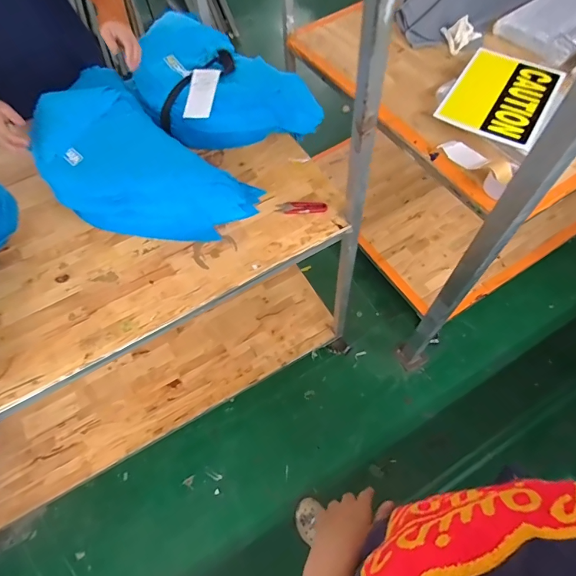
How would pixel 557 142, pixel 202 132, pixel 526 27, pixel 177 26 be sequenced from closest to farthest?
pixel 557 142, pixel 202 132, pixel 177 26, pixel 526 27

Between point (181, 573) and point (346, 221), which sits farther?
point (181, 573)

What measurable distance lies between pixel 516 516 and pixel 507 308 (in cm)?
148.6

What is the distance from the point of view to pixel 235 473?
136.1 cm

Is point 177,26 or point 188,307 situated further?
point 177,26

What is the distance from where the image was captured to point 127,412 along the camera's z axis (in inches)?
52.39

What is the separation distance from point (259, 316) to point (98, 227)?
0.727 meters

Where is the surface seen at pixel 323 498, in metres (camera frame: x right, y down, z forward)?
(0.127, 0.748, 1.356)

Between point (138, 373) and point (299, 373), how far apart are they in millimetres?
598

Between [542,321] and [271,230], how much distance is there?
4.277 ft

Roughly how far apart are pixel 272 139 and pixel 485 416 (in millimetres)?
1352

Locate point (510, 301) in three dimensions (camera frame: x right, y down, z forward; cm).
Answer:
(91.0, 5.7, 156.4)

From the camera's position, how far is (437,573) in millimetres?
243

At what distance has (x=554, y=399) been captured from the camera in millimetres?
1536

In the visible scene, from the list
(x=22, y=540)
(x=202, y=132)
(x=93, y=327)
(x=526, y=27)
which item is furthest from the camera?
(x=22, y=540)

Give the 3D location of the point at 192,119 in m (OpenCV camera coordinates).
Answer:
(-0.226, -0.400, 0.909)

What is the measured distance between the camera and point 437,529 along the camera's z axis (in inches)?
11.13

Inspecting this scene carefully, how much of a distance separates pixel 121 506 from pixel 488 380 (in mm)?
1469

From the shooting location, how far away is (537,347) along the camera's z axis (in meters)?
1.542

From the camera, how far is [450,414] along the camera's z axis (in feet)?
5.048

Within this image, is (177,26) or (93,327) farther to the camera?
(177,26)

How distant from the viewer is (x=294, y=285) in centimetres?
151.5

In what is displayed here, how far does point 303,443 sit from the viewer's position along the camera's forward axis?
1428mm
